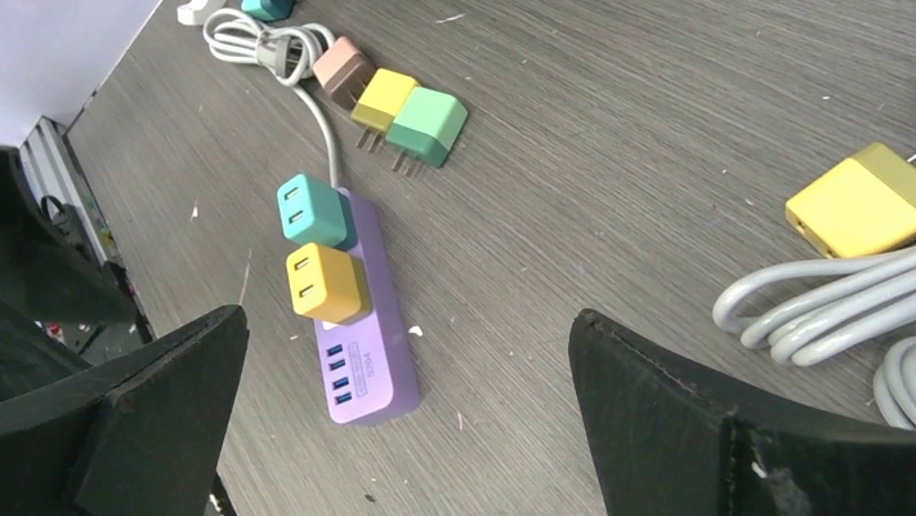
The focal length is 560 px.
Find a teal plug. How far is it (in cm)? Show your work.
Pixel: (313, 209)
Endpoints: (278, 206), (352, 215)
Apparent size = √((352 - 278)² + (215 - 206)²) = 75 px
True size ≈ 4.9 cm
Distance from the camera = focal length × true size / apparent size = 560 × 4.9 / 75 = 36.6 cm
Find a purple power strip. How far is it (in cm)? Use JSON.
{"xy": [375, 355], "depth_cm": 33.8}
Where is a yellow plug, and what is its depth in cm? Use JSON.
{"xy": [326, 281], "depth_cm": 31.9}
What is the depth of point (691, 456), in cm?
8.3
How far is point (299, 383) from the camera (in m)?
0.401
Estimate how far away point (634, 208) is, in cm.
31.3
